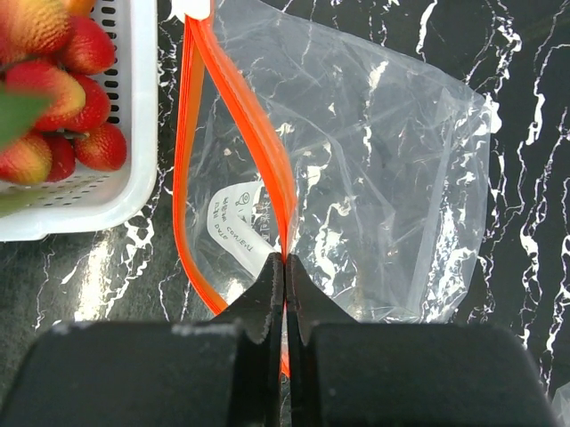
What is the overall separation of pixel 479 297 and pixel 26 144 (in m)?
0.405

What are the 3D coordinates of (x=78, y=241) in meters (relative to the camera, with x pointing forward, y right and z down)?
(0.293, -0.177, 0.021)

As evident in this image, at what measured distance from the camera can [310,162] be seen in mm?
318

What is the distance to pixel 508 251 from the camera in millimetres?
361

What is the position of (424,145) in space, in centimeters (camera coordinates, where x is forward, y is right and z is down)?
(33.5, 13.1, -6.9)

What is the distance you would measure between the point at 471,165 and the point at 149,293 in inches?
12.97

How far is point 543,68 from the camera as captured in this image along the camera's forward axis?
1.140 feet

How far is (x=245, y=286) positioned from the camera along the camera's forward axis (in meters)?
0.319

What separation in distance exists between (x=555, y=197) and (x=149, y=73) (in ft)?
1.322

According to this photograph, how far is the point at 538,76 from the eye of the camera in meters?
0.347

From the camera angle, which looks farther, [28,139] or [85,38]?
[85,38]

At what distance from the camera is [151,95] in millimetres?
195

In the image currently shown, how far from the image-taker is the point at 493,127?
13.58 inches

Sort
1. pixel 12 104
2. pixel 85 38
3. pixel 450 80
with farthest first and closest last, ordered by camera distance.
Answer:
1. pixel 450 80
2. pixel 85 38
3. pixel 12 104

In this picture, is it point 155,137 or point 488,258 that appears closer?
point 155,137

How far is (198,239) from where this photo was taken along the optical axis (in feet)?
1.013

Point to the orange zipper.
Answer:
(280, 190)

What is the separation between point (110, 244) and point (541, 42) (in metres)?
0.453

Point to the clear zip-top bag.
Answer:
[383,178]
